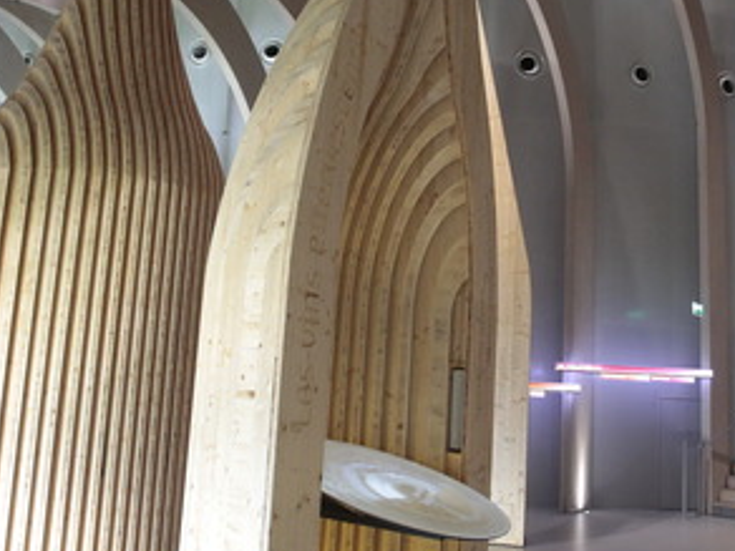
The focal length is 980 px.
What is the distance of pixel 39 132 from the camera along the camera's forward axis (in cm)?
688

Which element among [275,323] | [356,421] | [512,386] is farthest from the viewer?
[512,386]

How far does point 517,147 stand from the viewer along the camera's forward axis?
1264 cm

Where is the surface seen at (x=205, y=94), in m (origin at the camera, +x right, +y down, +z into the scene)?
(-2.35, -2.65, 14.12)

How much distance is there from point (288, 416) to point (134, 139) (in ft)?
11.2

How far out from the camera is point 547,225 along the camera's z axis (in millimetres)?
12612

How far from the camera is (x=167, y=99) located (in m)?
7.41

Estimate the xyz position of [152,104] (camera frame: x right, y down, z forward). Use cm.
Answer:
(-160, -129, 727)

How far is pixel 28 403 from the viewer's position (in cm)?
663

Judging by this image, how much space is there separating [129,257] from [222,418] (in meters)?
2.60

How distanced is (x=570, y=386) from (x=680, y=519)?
198 centimetres

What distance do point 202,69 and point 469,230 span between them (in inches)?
350

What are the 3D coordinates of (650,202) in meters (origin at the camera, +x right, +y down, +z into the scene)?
(3.75, -0.98, 12.87)

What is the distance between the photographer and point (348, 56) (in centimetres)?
487

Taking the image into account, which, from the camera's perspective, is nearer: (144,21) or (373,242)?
(373,242)

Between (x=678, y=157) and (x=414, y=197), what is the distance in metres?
7.82

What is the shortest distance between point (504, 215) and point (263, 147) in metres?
4.72

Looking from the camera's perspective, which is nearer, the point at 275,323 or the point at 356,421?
the point at 275,323

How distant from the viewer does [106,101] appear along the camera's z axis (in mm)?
7061

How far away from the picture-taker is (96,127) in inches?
275

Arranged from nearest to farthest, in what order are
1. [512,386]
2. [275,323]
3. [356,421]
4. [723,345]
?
[275,323] < [356,421] < [512,386] < [723,345]

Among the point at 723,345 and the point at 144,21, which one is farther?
the point at 723,345

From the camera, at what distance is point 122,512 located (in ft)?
22.4
